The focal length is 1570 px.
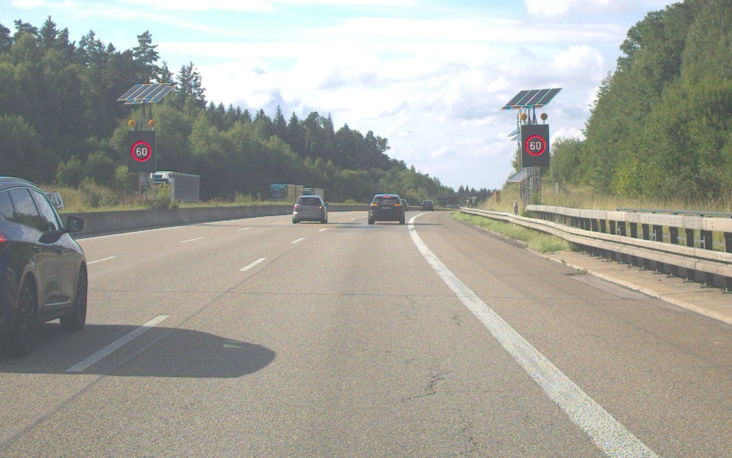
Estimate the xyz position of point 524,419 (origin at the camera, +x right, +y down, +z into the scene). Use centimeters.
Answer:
(110, 131, 1084)

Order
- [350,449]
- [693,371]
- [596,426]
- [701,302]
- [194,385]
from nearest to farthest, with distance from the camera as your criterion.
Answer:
[350,449], [596,426], [194,385], [693,371], [701,302]

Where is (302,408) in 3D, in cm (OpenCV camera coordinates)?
(-45, 126, 1107)

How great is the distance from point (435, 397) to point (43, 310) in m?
4.31

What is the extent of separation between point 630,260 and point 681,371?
62.6ft

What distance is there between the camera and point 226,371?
13.6 m

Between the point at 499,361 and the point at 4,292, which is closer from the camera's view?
the point at 4,292

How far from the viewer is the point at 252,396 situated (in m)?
12.0

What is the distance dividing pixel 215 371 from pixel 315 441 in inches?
156

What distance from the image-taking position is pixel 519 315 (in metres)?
20.3

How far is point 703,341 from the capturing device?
16751 mm

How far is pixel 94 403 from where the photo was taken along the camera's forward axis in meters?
11.2

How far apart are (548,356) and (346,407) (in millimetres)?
4225

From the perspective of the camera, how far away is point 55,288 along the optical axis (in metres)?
14.8

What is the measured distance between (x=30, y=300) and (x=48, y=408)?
7.63ft

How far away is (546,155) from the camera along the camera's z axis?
77.0 metres

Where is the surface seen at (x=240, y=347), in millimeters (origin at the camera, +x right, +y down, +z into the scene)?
(-1257, 1177, 15622)

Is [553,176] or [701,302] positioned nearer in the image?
[701,302]

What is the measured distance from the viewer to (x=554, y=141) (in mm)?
76877

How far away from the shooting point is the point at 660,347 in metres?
16.1

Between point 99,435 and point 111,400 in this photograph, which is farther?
point 111,400

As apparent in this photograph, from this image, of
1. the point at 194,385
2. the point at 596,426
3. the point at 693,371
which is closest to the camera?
the point at 596,426

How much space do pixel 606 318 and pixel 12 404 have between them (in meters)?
10.1
